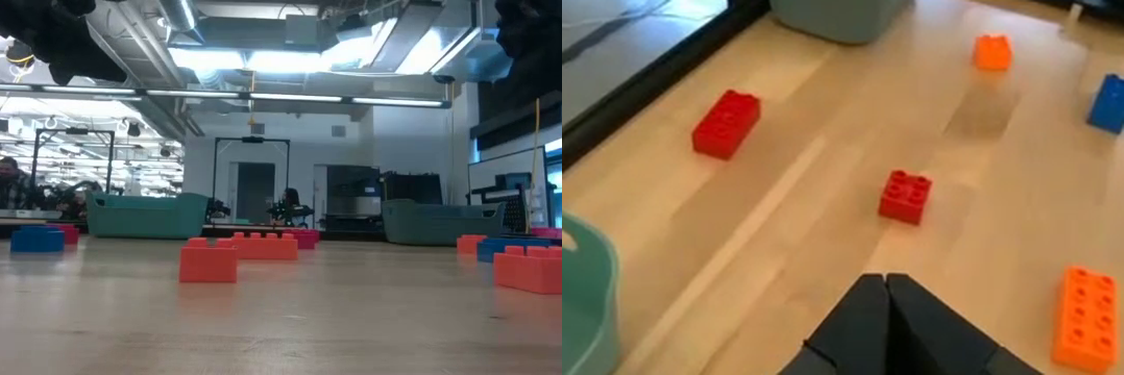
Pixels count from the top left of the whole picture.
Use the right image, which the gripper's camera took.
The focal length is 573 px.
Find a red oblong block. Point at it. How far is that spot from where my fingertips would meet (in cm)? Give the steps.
Where the fingertips would meet: pixel (882, 304), depth ≈ 11.0 cm
Red oblong block: pixel (726, 123), depth ≈ 46.6 cm
Ahead = object depth − fingertip depth = 46.6 − 11.0 = 35.6 cm
Right of the fingertips ≈ -9.4 cm
Down from the fingertips ≈ -8.5 cm
Total distance = √(ahead² + right² + down²) = √(35.6² + (-9.4)² + (-8.5)²) = 37.8 cm
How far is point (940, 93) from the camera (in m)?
0.545
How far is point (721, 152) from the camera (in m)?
0.458
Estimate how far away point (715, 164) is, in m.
0.457
